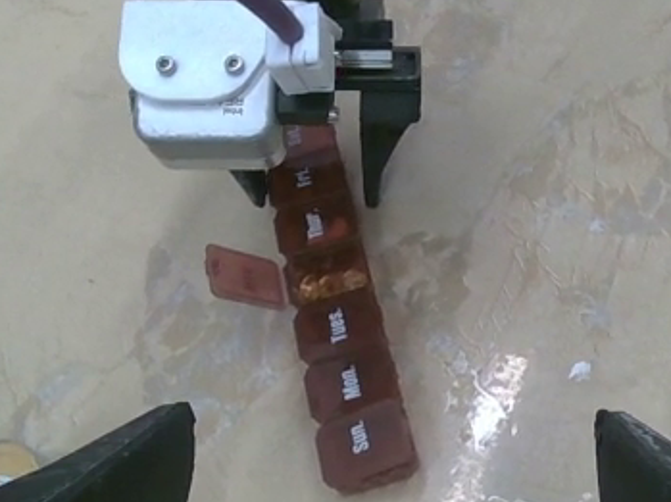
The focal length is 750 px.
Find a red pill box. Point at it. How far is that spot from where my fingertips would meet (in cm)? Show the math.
Where the fingertips would meet: pixel (391, 432), depth ≈ 14.8 cm
Red pill box: pixel (368, 451), depth ≈ 30.1 cm
Forward = object depth - fingertip depth = 30.1 - 14.8 = 15.3 cm
Right of the fingertips ≈ -1.8 cm
Down from the fingertips ≈ 3.3 cm
Total distance = √(forward² + right² + down²) = √(15.3² + (-1.8)² + 3.3²) = 15.8 cm
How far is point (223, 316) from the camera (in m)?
0.370
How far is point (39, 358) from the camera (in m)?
0.372
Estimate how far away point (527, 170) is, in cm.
38.8
